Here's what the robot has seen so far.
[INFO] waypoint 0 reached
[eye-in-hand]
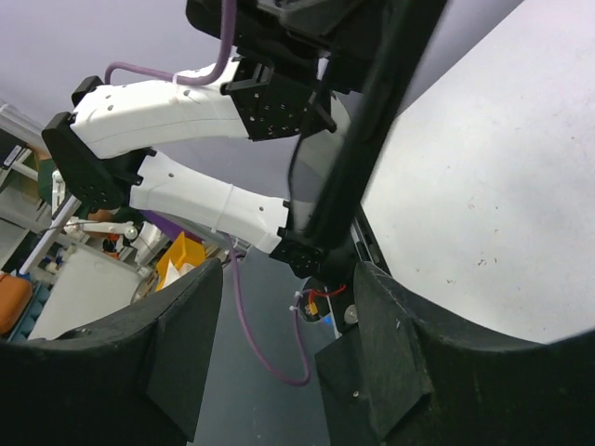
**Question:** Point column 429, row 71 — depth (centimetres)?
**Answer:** 69.0

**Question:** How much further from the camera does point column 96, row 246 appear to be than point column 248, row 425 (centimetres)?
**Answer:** 230.6

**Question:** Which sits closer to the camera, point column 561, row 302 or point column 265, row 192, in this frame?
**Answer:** point column 561, row 302

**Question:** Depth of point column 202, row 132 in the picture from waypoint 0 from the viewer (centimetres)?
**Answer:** 35.0

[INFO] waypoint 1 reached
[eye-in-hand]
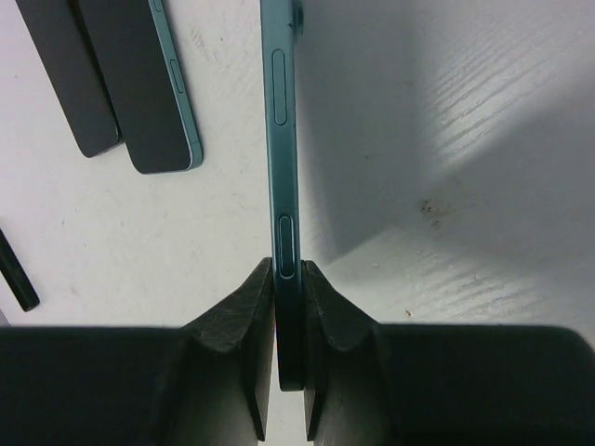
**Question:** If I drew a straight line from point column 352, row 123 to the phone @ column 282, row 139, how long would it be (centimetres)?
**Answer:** 5.5

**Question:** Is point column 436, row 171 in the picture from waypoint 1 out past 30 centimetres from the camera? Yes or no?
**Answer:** no

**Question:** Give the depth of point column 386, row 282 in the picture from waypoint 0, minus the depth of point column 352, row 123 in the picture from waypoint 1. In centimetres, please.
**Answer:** -3.5

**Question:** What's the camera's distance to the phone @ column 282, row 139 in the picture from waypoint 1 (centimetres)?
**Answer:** 10.6

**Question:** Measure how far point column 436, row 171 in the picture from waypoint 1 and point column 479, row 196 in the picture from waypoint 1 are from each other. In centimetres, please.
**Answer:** 1.8

